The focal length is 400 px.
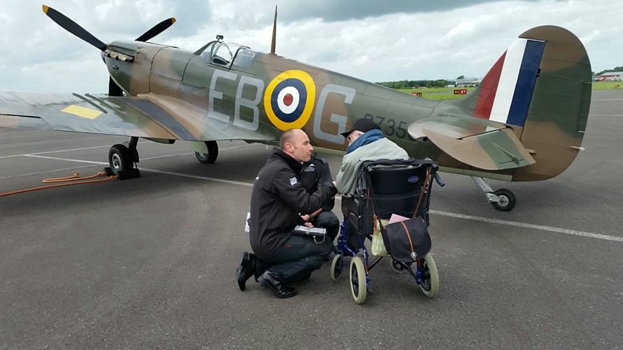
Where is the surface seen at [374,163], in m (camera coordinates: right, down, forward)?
(0.45, -0.09, 2.88)

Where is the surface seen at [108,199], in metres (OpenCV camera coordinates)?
(-3.21, 0.40, 6.37)

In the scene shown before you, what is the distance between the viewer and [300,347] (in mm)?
2584

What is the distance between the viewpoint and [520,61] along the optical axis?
16.0 feet

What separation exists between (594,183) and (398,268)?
5051 millimetres

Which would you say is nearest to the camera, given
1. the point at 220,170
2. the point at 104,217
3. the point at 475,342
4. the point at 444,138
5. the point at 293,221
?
the point at 475,342

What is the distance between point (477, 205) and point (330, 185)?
328cm

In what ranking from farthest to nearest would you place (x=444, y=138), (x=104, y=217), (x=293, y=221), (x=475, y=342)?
(x=104, y=217) > (x=444, y=138) > (x=293, y=221) > (x=475, y=342)

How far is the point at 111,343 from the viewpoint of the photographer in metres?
2.68

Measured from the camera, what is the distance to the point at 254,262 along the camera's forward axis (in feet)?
10.9

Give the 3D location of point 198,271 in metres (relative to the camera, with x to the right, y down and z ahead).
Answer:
(-1.05, 0.90, 3.75)

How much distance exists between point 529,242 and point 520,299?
4.55ft

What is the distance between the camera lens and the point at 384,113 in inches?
234

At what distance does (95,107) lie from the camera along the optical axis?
24.5ft

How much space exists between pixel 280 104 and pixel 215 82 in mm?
1689

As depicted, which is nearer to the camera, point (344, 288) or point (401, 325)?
point (401, 325)

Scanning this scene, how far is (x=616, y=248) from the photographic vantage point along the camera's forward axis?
4.00m

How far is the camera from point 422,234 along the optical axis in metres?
2.85

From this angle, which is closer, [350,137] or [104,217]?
[350,137]

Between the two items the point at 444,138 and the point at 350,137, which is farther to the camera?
the point at 444,138

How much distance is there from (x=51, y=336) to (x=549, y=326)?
3397 mm

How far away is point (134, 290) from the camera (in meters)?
3.40

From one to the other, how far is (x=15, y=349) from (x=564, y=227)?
5.30m
